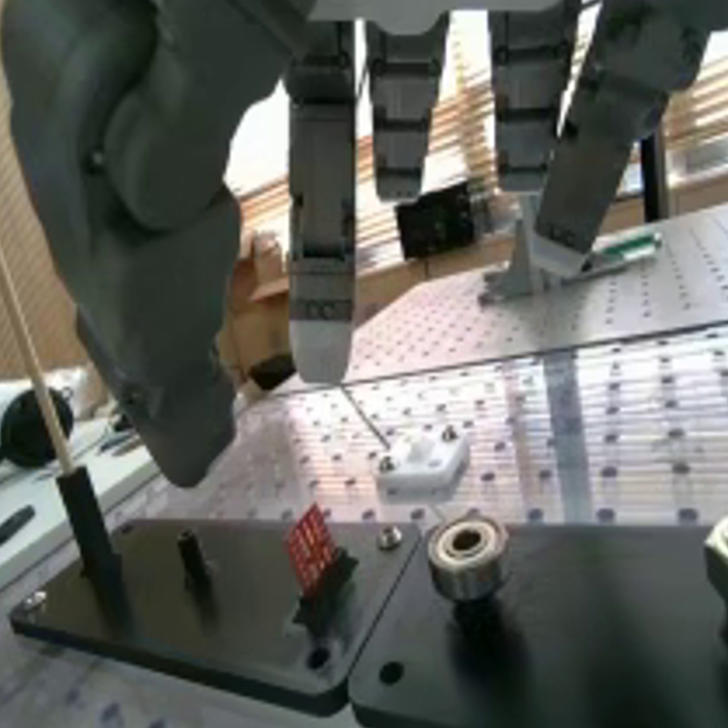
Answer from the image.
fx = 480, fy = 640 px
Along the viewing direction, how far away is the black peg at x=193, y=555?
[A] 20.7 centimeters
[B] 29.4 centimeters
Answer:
A
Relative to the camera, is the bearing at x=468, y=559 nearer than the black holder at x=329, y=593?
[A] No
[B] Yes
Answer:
B
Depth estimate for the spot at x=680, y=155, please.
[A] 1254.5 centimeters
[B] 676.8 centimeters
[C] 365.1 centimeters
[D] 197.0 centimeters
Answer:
D
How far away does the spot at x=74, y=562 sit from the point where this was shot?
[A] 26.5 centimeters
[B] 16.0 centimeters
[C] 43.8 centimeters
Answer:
A
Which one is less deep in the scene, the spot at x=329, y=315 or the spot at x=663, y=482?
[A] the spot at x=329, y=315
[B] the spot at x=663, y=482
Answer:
A
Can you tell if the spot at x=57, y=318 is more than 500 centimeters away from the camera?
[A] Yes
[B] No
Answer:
B
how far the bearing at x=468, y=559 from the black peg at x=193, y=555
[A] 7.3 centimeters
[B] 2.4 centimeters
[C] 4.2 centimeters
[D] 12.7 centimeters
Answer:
D
